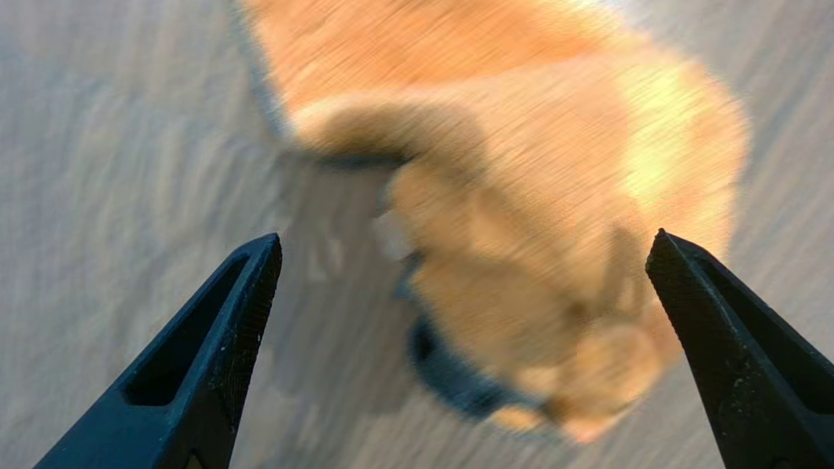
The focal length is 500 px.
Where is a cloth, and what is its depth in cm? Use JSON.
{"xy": [563, 130], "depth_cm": 13.8}
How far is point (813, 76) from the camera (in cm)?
17.1
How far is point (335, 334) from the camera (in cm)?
20.5
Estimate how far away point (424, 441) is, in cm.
22.1
